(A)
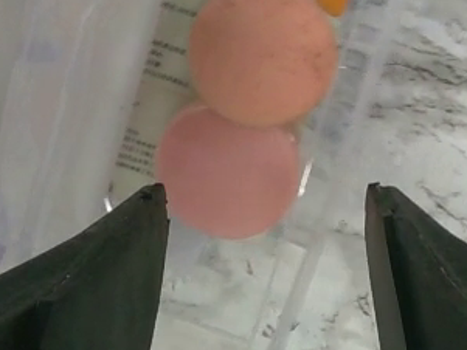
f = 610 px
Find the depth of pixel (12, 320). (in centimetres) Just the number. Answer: 7.6
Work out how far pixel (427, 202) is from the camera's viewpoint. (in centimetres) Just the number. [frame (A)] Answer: 30.5
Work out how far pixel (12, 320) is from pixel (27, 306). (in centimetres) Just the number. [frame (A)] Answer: 0.6
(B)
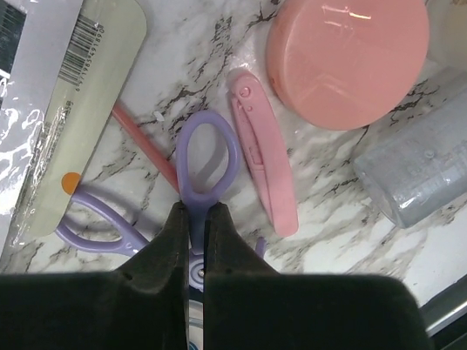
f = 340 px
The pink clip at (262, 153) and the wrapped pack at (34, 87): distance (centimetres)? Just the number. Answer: 8.8
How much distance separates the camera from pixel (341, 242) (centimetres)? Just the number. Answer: 18.3
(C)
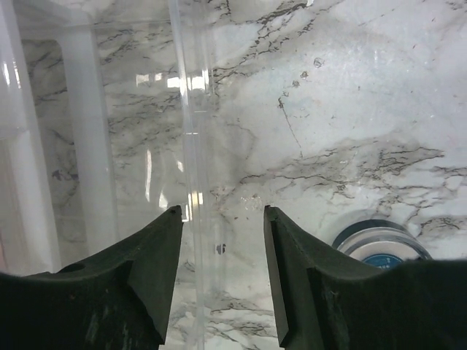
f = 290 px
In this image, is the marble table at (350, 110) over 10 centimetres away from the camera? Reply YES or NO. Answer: YES
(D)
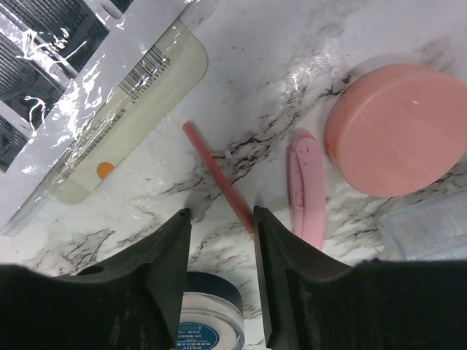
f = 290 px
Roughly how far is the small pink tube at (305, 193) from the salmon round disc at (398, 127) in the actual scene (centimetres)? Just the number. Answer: 4.9
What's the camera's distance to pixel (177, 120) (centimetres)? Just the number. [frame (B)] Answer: 13.3
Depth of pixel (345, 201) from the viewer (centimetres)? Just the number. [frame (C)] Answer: 20.4
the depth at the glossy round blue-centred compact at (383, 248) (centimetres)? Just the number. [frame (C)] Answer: 18.3
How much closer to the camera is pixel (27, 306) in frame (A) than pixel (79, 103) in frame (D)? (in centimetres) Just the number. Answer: 3.2
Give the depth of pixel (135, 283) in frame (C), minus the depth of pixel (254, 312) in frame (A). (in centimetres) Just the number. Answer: -27.5
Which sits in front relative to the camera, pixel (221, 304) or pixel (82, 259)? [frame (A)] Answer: pixel (82, 259)
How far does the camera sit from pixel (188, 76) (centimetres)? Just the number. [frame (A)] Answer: 23.5
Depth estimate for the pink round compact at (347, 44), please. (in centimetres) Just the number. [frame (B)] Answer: 11.4
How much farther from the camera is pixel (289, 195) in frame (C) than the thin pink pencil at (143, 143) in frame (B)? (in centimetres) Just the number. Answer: 8.0
